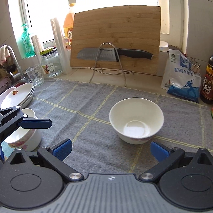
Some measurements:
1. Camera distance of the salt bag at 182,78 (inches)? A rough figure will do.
~13 in
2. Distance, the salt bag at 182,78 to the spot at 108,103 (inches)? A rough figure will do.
~10 in
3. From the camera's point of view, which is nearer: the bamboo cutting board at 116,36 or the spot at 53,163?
The spot at 53,163
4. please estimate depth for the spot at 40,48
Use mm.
~550 mm
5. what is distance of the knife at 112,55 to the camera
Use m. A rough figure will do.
~0.40 m
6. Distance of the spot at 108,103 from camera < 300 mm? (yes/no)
No
